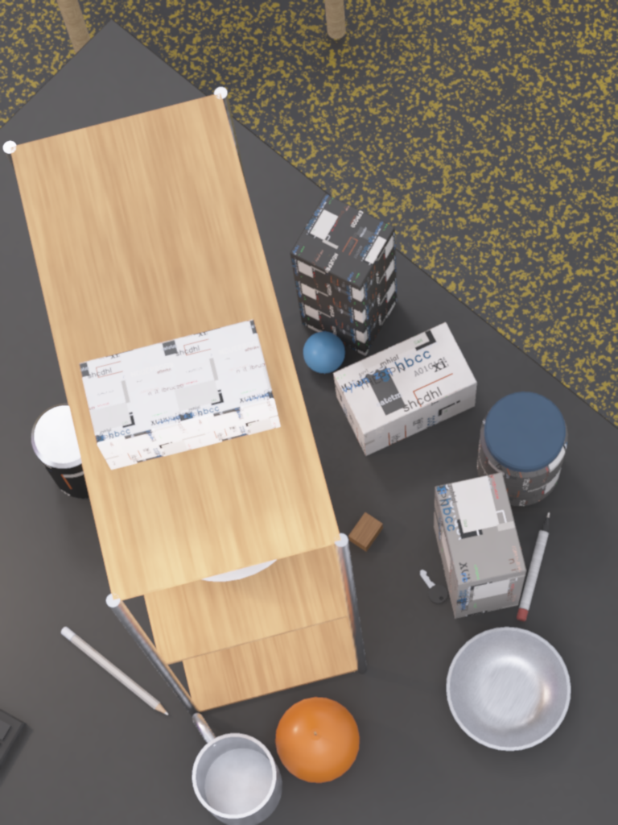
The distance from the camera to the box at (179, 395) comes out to 1.36 metres.
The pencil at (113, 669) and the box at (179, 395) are 0.62 metres apart.
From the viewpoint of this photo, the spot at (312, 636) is 1.90 metres away.
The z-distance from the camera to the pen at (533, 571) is 1.91 metres.
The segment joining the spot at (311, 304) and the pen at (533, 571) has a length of 0.35 metres.
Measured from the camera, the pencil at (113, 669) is 1.90 metres away.
